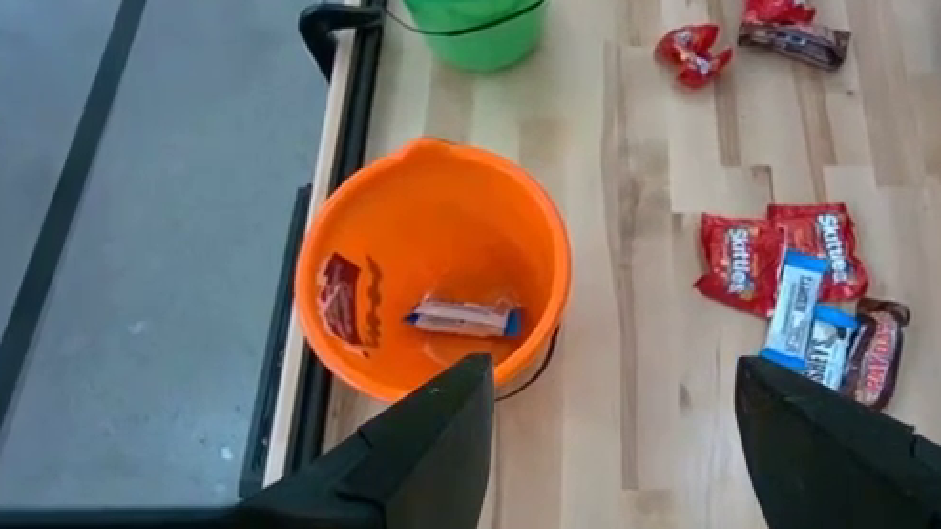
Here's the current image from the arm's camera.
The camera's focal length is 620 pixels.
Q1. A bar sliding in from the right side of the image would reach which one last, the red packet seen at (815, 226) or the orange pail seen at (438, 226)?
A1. the orange pail

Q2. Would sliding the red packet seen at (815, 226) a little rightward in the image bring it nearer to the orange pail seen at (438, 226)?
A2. no

